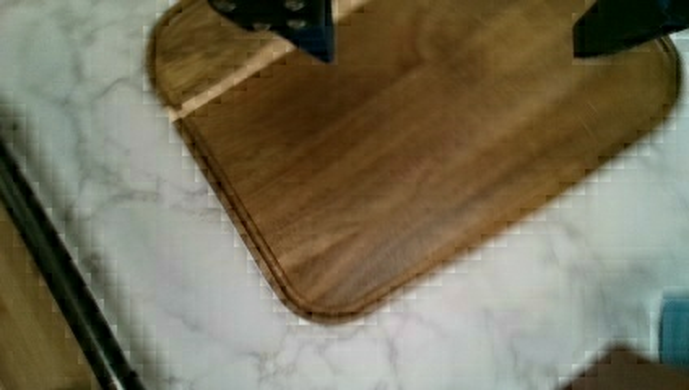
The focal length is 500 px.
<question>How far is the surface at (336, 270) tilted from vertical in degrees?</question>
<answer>88°</answer>
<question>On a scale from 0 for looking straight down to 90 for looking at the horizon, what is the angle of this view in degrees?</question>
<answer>5°</answer>
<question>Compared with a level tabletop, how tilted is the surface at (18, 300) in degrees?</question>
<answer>89°</answer>
